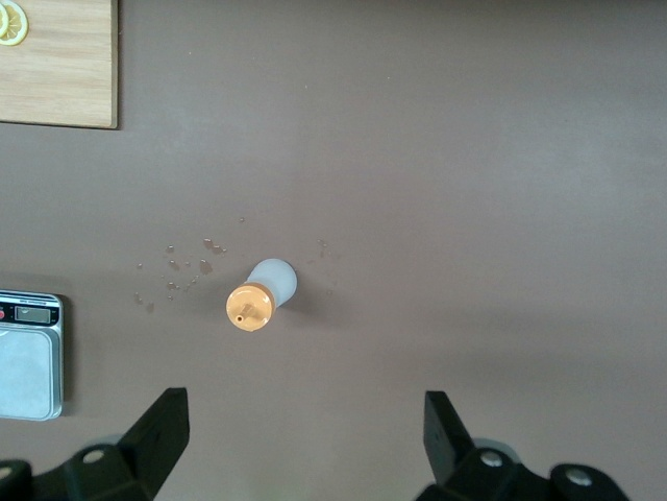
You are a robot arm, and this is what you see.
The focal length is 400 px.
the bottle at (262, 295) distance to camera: 18.0 inches
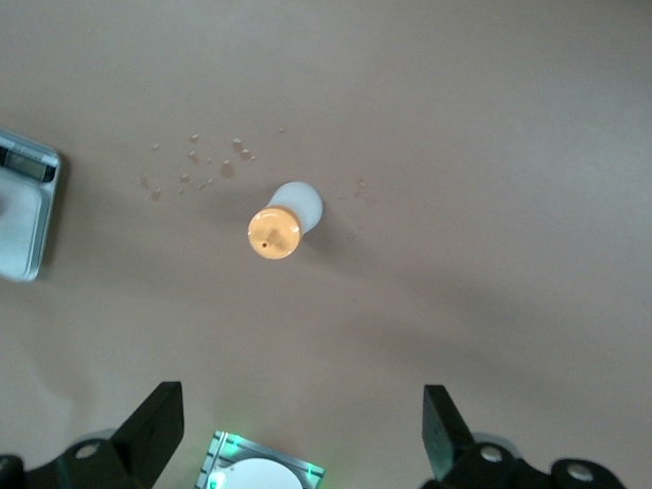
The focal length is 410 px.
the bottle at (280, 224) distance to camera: 16.1 inches
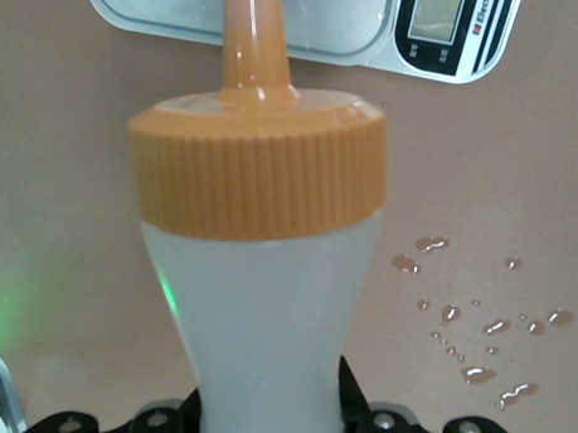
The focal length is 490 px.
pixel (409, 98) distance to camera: 10.3 inches
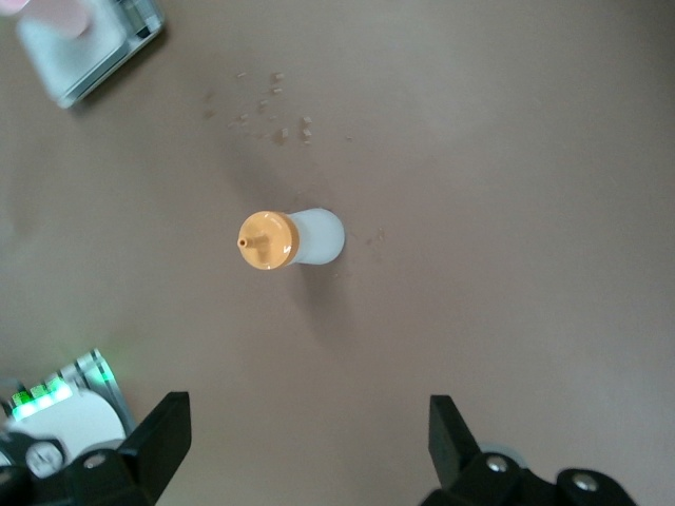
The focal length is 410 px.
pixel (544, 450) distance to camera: 18.1 inches
